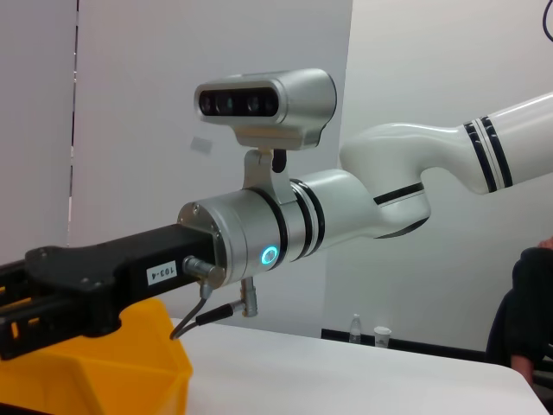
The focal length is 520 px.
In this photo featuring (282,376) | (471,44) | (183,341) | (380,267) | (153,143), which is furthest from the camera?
(380,267)

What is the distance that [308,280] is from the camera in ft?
2.603

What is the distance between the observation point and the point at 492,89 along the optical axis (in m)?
2.449

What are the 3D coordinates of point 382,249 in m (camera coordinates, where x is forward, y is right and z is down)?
(2.774, 0.589, 0.211)

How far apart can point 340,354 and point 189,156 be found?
0.358 m

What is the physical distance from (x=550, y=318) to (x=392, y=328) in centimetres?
93.2

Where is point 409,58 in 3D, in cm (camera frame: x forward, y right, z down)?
(247.2, 65.0, -70.5)

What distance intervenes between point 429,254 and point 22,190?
2377 mm

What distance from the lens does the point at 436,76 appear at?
97.19 inches

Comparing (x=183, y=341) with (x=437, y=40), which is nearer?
(x=183, y=341)

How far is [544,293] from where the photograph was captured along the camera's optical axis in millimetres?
2034

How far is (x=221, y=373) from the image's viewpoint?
2.016 ft

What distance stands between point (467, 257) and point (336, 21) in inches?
87.91

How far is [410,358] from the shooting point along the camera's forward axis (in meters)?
0.705

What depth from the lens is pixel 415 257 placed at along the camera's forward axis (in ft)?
9.036

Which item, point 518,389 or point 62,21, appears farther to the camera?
point 62,21

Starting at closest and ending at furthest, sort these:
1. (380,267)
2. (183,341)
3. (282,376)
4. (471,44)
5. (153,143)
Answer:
1. (282,376)
2. (183,341)
3. (153,143)
4. (471,44)
5. (380,267)

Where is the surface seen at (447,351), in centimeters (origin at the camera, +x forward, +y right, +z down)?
(281.4, 93.6, 75.4)

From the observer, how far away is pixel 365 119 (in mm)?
2548

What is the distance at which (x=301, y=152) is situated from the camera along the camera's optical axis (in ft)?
2.529

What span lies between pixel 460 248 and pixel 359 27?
1.215 m

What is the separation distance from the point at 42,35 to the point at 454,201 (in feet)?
7.671

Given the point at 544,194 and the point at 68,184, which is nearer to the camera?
the point at 68,184
